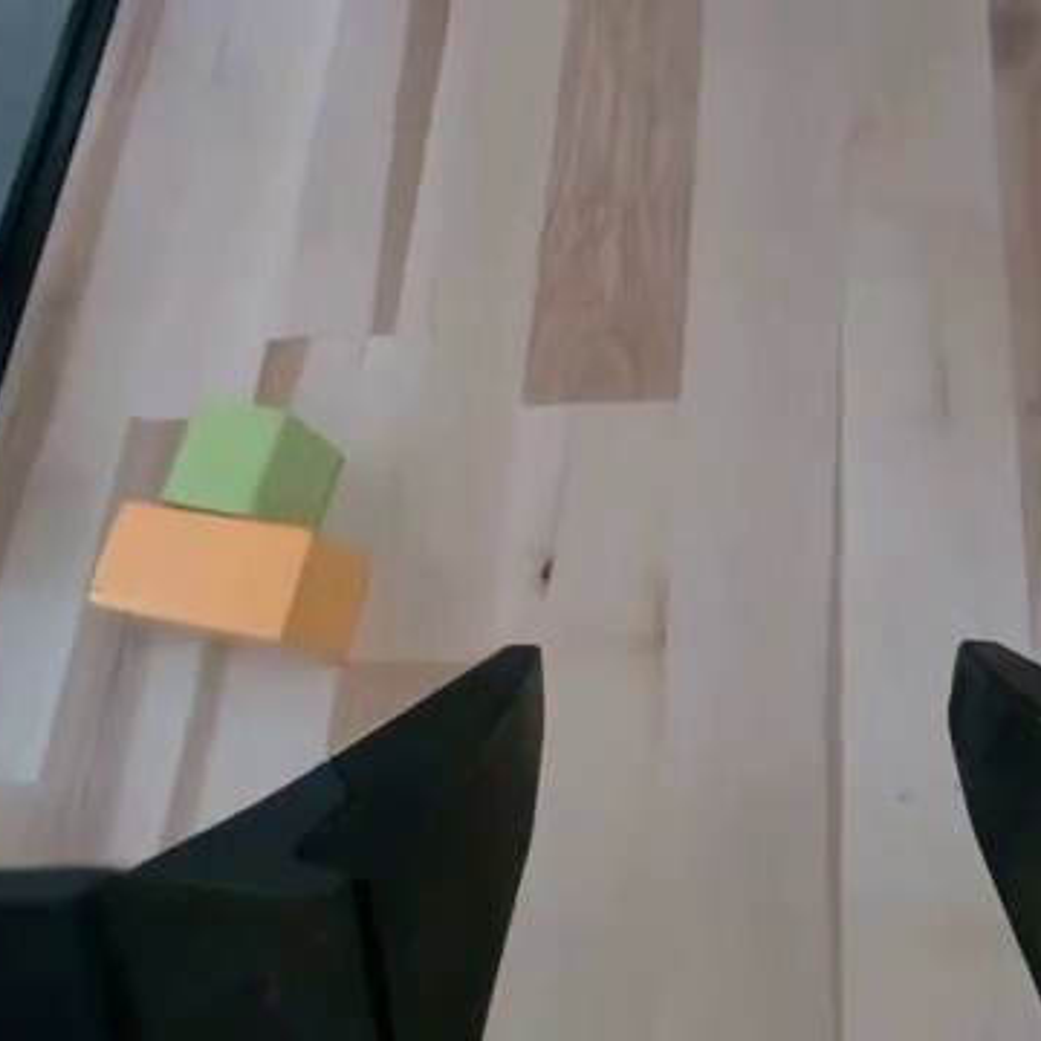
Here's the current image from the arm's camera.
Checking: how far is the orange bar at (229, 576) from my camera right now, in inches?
9.3

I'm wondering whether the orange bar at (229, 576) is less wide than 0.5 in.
no

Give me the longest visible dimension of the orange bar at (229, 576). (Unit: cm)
6.7

